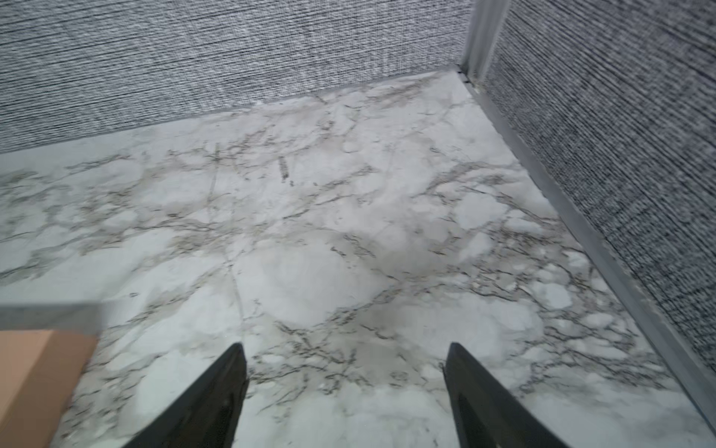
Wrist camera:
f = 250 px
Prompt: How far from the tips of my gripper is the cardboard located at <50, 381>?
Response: 29.2 centimetres

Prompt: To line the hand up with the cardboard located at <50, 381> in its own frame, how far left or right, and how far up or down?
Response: 25.5 centimetres to the left and 12.5 centimetres down

